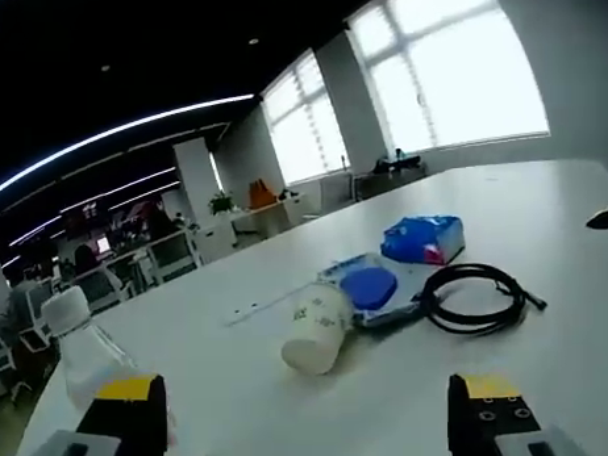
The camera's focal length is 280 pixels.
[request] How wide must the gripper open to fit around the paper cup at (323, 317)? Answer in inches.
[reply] The paper cup at (323, 317) measures 2.3in across.
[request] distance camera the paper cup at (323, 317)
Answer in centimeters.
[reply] Seen from the camera, the paper cup at (323, 317) lies at a depth of 28.7cm.
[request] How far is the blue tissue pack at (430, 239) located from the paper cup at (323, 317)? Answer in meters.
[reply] The Euclidean distance from the blue tissue pack at (430, 239) to the paper cup at (323, 317) measures 0.264m.
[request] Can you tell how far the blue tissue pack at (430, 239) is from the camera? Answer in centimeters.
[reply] The blue tissue pack at (430, 239) has a depth from the camera of 44.9cm.
